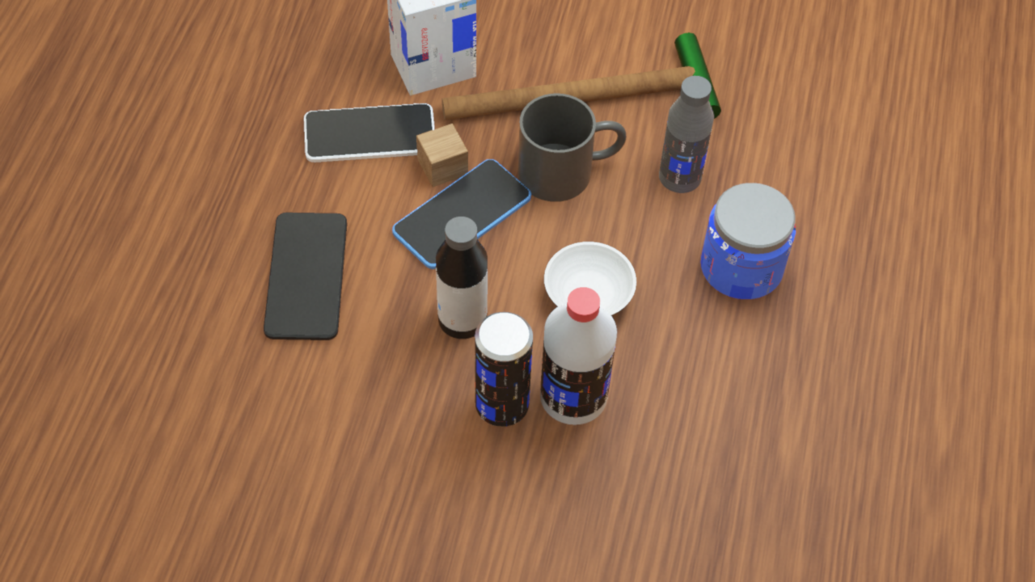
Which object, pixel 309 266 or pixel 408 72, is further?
pixel 408 72

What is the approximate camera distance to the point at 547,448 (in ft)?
4.825

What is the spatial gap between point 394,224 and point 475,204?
0.088m

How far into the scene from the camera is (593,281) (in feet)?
5.164

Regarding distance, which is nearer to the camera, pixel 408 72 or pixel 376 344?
pixel 376 344

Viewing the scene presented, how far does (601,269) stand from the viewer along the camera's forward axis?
1.578m

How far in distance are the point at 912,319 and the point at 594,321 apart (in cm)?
38.6

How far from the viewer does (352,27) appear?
5.797 feet

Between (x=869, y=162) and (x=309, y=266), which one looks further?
(x=869, y=162)

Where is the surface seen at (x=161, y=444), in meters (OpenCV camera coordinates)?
(-0.344, 0.148, 1.464)

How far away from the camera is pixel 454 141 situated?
1623 millimetres

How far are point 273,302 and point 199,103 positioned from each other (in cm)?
29.1

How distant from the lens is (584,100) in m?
1.700

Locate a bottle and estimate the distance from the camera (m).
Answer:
(687, 137), 1.565 m

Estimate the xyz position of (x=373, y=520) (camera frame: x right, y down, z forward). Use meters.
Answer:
(-0.135, 0.216, 1.425)

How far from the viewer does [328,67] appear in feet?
5.685

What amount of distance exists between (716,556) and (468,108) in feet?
1.882

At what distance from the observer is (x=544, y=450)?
1.469 meters
